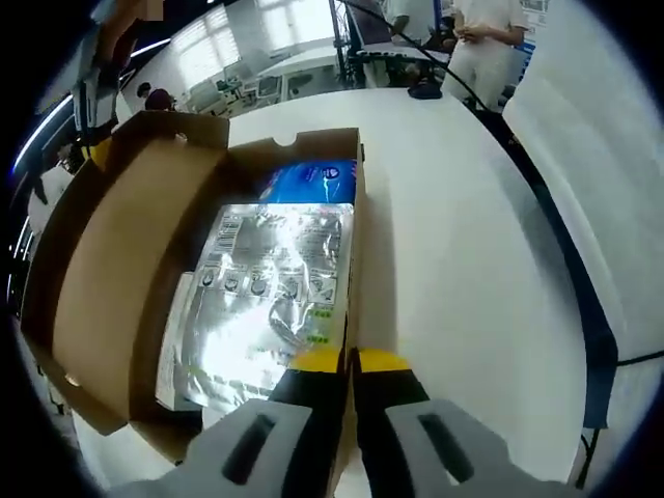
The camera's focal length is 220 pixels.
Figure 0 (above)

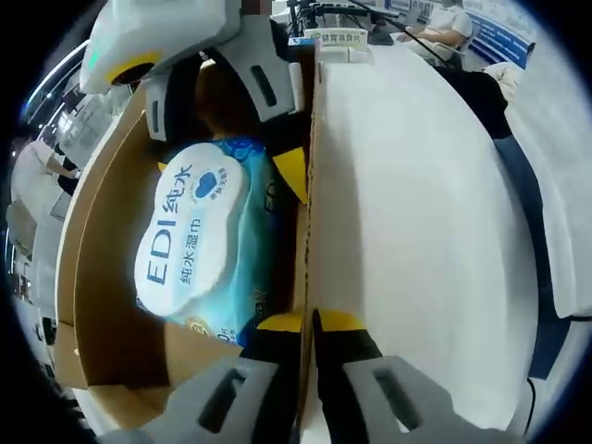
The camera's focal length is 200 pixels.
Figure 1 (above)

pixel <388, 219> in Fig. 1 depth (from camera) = 5.7 inches
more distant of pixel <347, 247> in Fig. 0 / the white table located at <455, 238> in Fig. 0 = the white table located at <455, 238> in Fig. 0
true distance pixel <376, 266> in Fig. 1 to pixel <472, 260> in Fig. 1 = 3.7 inches
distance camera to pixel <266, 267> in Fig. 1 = 4.0 inches
